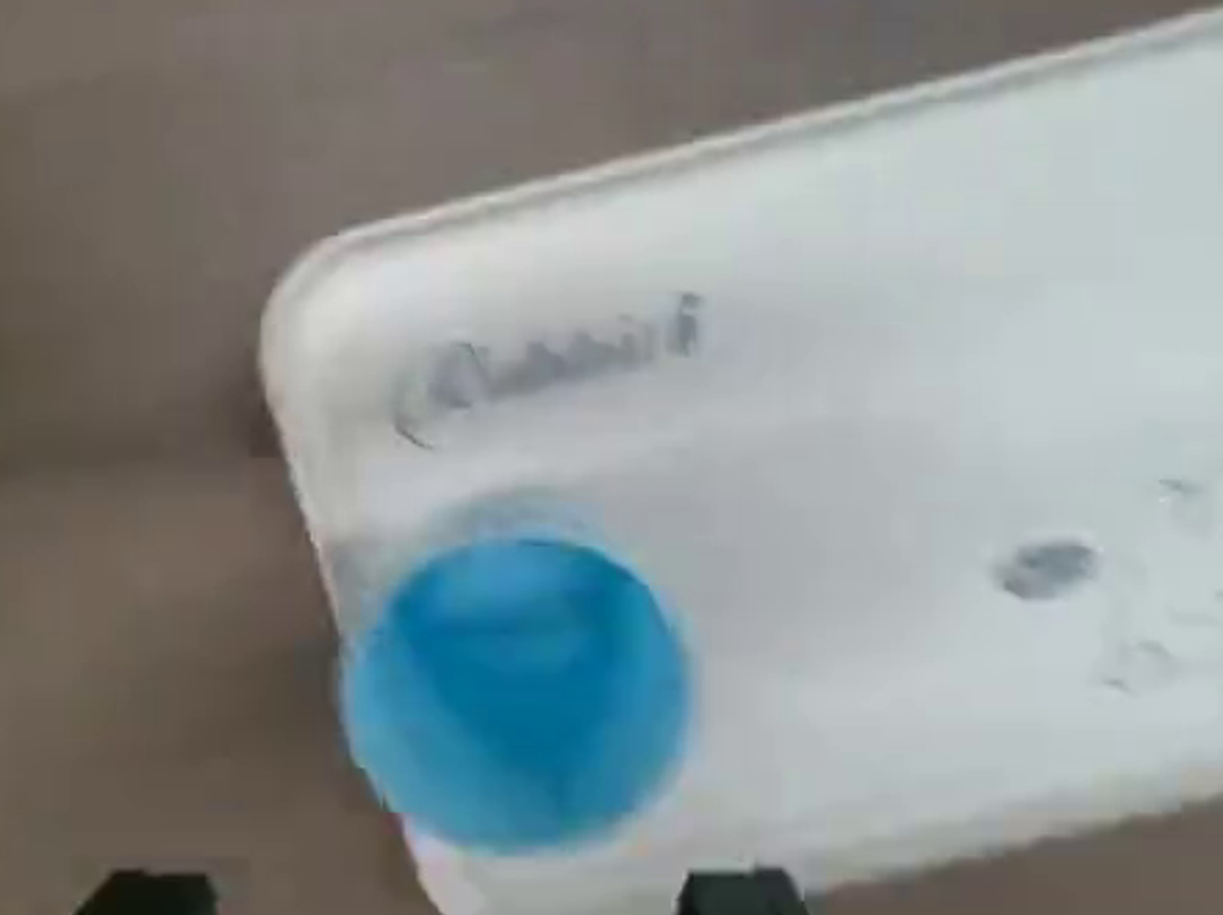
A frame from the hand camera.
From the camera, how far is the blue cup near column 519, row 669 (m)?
0.249 meters

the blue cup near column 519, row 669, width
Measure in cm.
7.6 centimeters

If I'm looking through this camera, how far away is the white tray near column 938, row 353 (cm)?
29.6 centimeters

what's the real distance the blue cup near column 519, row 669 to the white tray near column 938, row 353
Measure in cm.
15.0 centimeters

